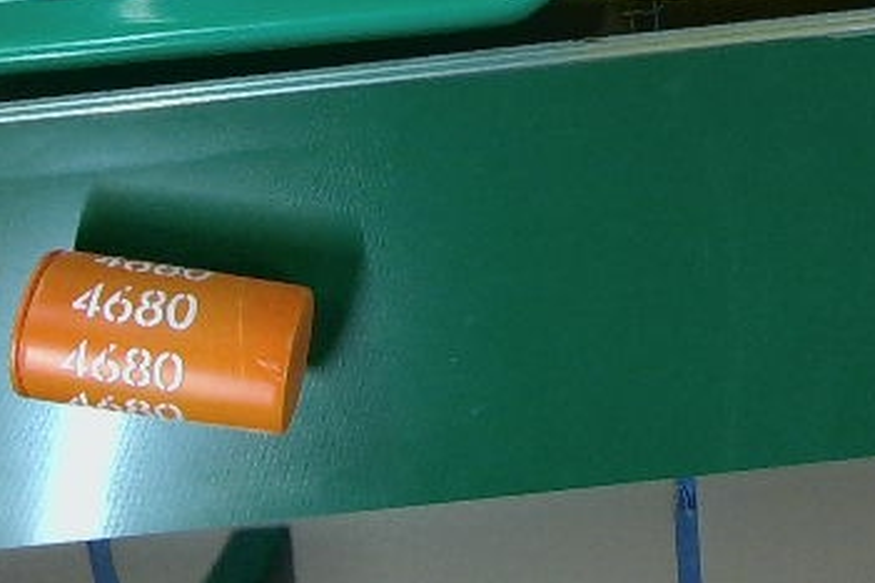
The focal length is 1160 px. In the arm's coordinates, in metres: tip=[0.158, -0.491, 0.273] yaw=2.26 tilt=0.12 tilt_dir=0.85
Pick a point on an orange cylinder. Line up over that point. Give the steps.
Orange cylinder: pixel (135, 337)
Where the gripper would land: (580, 163)
Gap right in the picture: about -0.135 m
Gap up in the picture: about -0.044 m
Picture right, in the arm's axes = (cos(yaw), sin(yaw)) = (cos(2.26), sin(2.26)) = (-0.636, 0.772)
Picture up, in the arm's axes = (-sin(yaw), cos(yaw)) = (-0.772, -0.636)
Move = gap right * picture right + gap up * picture up = -0.135 * (-0.636, 0.772) + (-0.044) * (-0.772, -0.636) = (0.120, -0.076) m
New position = tip + move = (0.158, -0.491) + (0.120, -0.076) = (0.278, -0.567) m
Length of the move = sqrt(0.120^2 + (-0.076)^2) = 0.142 m
Lined up to begin with (within 0.02 m)? 0.142 >= 0.02, so no
